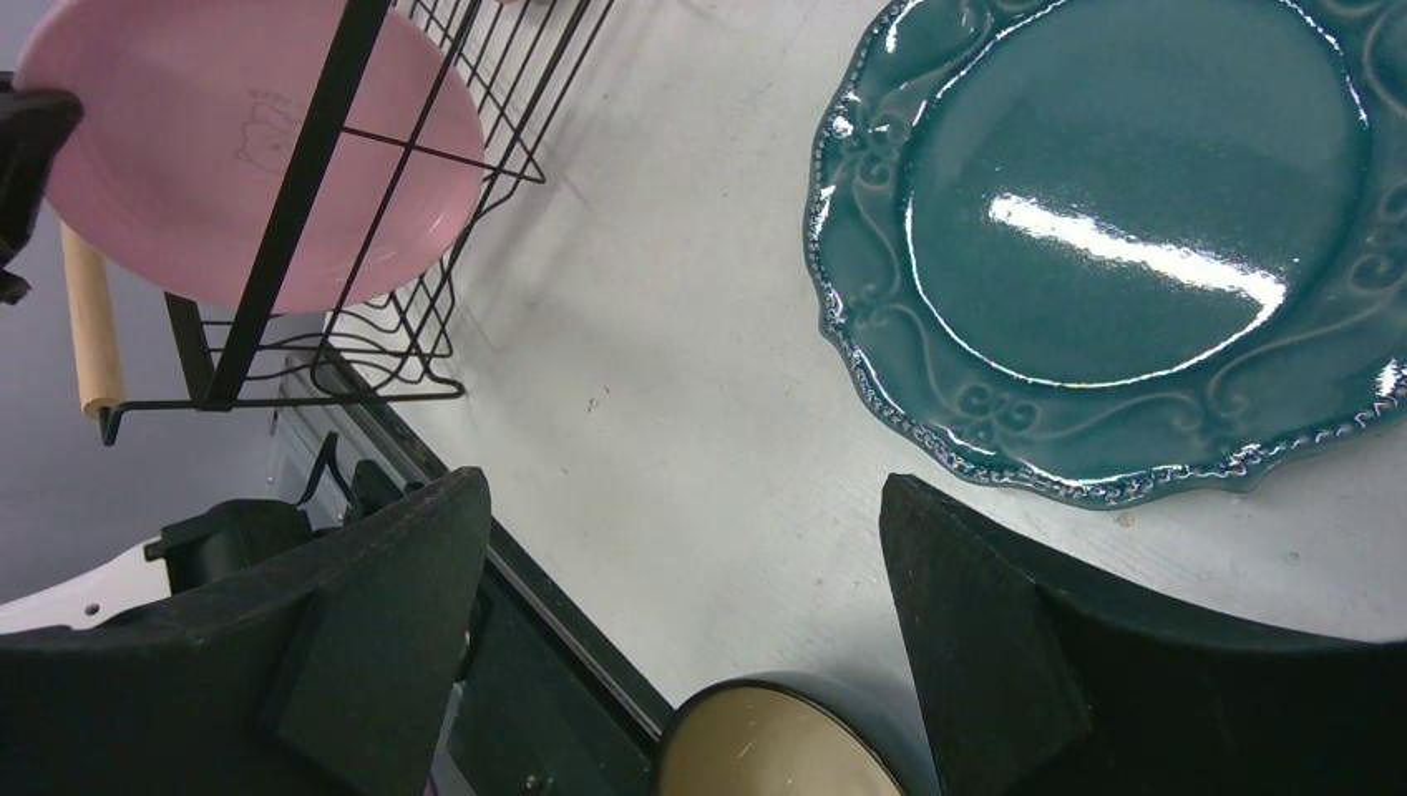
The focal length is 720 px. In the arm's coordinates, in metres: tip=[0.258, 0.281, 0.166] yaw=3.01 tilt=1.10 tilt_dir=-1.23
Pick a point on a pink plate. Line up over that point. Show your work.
Pink plate: pixel (188, 73)
Going straight down, the gripper lands at: (946, 462)
Error right in the picture ~ -0.282 m
Error up in the picture ~ 0.171 m
Picture right, in the arm's axes = (cos(yaw), sin(yaw)) = (cos(3.01), sin(3.01)) = (-0.991, 0.131)
Picture up, in the arm's axes = (-sin(yaw), cos(yaw)) = (-0.131, -0.991)
Move = error right * picture right + error up * picture up = -0.282 * (-0.991, 0.131) + 0.171 * (-0.131, -0.991) = (0.257, -0.206) m
Goal = tip + move = (0.258, 0.281) + (0.257, -0.206) = (0.515, 0.075) m
Length of the move = sqrt(0.257**2 + (-0.206)**2) = 0.329 m
Lined up before moving (within 0.02 m)? 0.329 >= 0.02, so no
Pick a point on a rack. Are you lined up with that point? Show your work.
Rack: pixel (515, 45)
Going straight down, the gripper lands at: (946, 462)
Error right in the picture ~ -0.283 m
Error up in the picture ~ 0.256 m
Picture right, in the arm's axes = (cos(yaw), sin(yaw)) = (cos(3.01), sin(3.01)) = (-0.991, 0.131)
Picture up, in the arm's axes = (-sin(yaw), cos(yaw)) = (-0.131, -0.991)
Move = error right * picture right + error up * picture up = -0.283 * (-0.991, 0.131) + 0.256 * (-0.131, -0.991) = (0.247, -0.291) m
Goal = tip + move = (0.258, 0.281) + (0.247, -0.291) = (0.505, -0.010) m
Length of the move = sqrt(0.247**2 + (-0.291)**2) = 0.382 m
Lined up (within 0.02 m)? 0.382 >= 0.02, so no
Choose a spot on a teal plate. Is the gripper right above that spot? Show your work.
Teal plate: pixel (1105, 208)
Going straight down, the gripper lands at: (946, 462)
Error right in the picture ~ 0.048 m
Error up in the picture ~ 0.084 m
Picture right, in the arm's axes = (cos(yaw), sin(yaw)) = (cos(3.01), sin(3.01)) = (-0.991, 0.131)
Picture up, in the arm's axes = (-sin(yaw), cos(yaw)) = (-0.131, -0.991)
Move = error right * picture right + error up * picture up = 0.048 * (-0.991, 0.131) + 0.084 * (-0.131, -0.991) = (-0.059, -0.077) m
Goal = tip + move = (0.258, 0.281) + (-0.059, -0.077) = (0.199, 0.204) m
Length of the move = sqrt((-0.059)**2 + (-0.077)**2) = 0.097 m
Lined up (within 0.02 m)? 0.097 >= 0.02, so no
